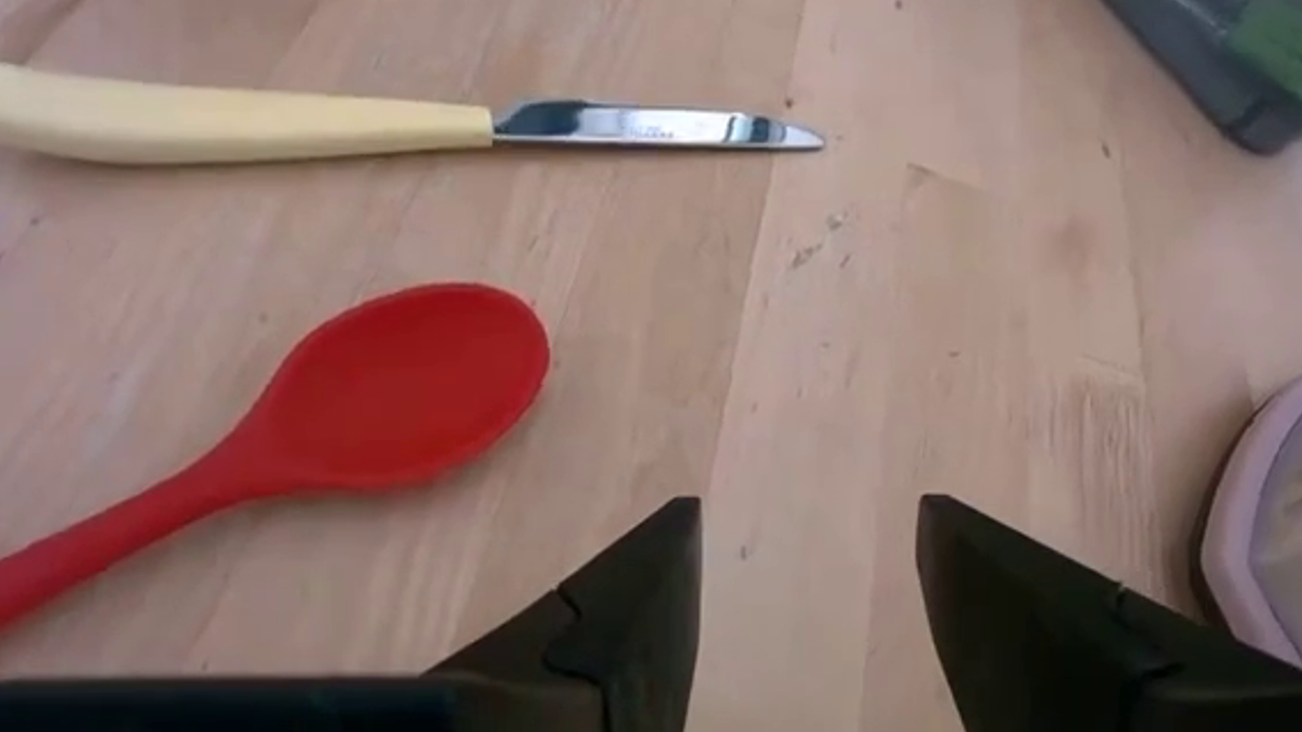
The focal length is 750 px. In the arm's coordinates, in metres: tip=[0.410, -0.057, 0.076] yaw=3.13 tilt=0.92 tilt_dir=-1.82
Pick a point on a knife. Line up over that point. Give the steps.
Knife: pixel (90, 118)
Where the gripper would land: (690, 632)
Gap right in the picture ≈ -0.148 m
Gap up in the picture ≈ 0.099 m
Picture right, in the arm's axes = (cos(yaw), sin(yaw)) = (cos(3.13), sin(3.13)) = (-1.000, 0.012)
Picture up, in the arm's axes = (-sin(yaw), cos(yaw)) = (-0.012, -1.000)
Move = gap right · picture right + gap up · picture up = -0.148 · (-1.000, 0.012) + 0.099 · (-0.012, -1.000) = (0.147, -0.101) m
Goal = tip + move = (0.410, -0.057) + (0.147, -0.101) = (0.557, -0.158) m
Length of the move = √(0.147² + (-0.101)²) = 0.178 m
Lined up before moving (within 0.02 m)? 0.178 ≥ 0.02, so no
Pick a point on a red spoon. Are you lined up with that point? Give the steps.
Red spoon: pixel (406, 383)
Where the gripper would land: (690, 632)
Gap right in the picture ≈ -0.070 m
Gap up in the picture ≈ 0.046 m
Picture right, in the arm's axes = (cos(yaw), sin(yaw)) = (cos(3.13), sin(3.13)) = (-1.000, 0.012)
Picture up, in the arm's axes = (-sin(yaw), cos(yaw)) = (-0.012, -1.000)
Move = gap right · picture right + gap up · picture up = -0.070 · (-1.000, 0.012) + 0.046 · (-0.012, -1.000) = (0.069, -0.047) m
Goal = tip + move = (0.410, -0.057) + (0.069, -0.047) = (0.479, -0.104) m
Length of the move = √(0.069² + (-0.047)²) = 0.083 m
Lined up (within 0.02 m)? 0.083 ≥ 0.02, so no
